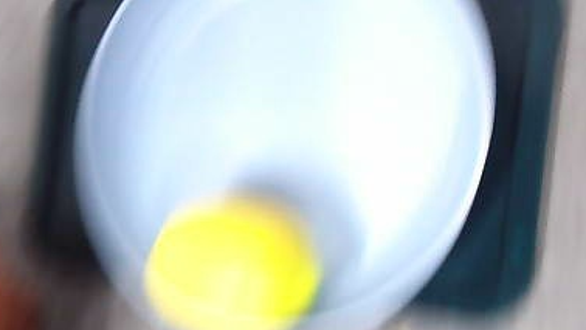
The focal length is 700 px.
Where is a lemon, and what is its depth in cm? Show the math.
Position in the image: (233, 268)
Opposite edges: (150, 299), (312, 245)
Span in the image = √((312 - 150)² + (299 - 245)²) = 171 px
Real span ≈ 7.2 cm
Distance = focal length · real span / span in the image = 700 · 7.2 / 171 = 29.5 cm
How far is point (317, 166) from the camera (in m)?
0.317
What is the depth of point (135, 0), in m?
0.327
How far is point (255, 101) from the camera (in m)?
0.328
